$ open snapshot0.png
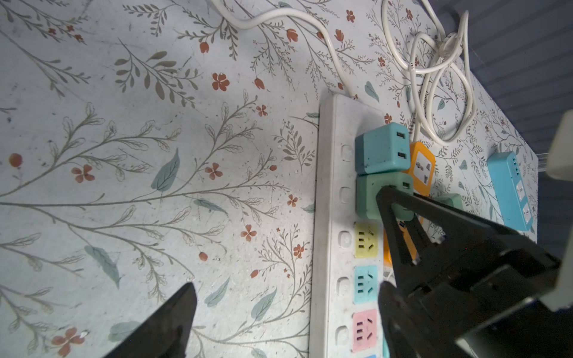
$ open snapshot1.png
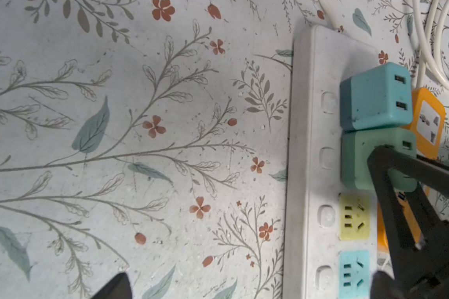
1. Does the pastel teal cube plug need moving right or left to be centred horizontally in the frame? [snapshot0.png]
Left.
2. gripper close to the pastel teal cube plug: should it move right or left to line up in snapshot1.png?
Right.
